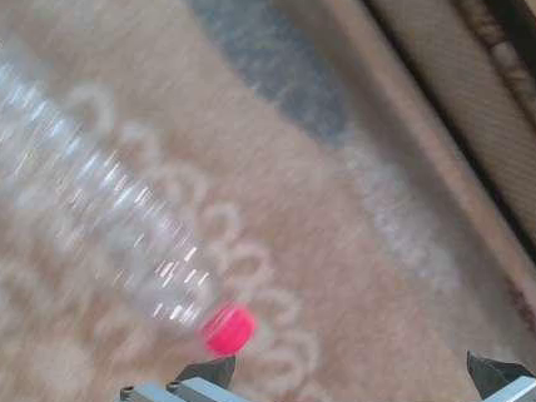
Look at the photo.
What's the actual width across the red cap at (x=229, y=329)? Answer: ~3.3 centimeters
